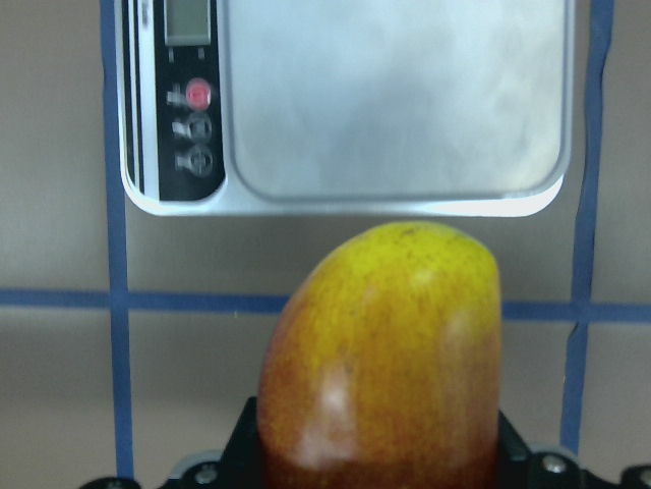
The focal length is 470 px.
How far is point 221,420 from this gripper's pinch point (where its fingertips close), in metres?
0.12

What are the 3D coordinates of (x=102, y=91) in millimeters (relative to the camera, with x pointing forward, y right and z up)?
(243, -116, 80)

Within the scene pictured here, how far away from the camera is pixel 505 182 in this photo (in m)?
0.20

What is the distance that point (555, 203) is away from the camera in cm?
23.3

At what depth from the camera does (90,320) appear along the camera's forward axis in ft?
0.83

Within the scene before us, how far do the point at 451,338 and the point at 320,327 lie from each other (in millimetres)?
34

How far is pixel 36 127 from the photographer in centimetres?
24.7

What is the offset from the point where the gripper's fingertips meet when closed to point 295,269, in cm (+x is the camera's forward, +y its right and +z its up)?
(8.4, -2.9, 4.6)

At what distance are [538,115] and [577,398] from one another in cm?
14.5

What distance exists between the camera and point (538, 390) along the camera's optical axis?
24.1cm

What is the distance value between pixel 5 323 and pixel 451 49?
0.876ft

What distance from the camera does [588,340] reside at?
0.780ft

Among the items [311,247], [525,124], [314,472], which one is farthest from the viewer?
[311,247]

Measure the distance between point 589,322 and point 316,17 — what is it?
0.20 m

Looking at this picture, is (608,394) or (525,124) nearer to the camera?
(525,124)

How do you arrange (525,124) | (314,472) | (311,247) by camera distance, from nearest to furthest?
(314,472) → (525,124) → (311,247)

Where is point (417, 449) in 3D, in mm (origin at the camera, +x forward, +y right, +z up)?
(119, 22, -51)

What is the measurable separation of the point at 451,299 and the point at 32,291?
234 millimetres

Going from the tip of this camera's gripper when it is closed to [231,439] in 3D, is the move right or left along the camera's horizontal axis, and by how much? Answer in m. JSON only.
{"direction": "left", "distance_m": 0.038}

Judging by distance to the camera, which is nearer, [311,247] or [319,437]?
[319,437]

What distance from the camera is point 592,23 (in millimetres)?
224

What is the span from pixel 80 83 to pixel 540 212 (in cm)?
24.3

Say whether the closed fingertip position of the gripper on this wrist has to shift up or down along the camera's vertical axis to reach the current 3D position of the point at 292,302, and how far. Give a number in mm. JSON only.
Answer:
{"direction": "up", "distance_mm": 41}

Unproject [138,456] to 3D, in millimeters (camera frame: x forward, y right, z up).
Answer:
(260, -104, -116)

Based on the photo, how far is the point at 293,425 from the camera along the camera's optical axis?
0.12 meters

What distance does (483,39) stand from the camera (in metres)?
0.19

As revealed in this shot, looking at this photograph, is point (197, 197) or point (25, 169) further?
point (25, 169)
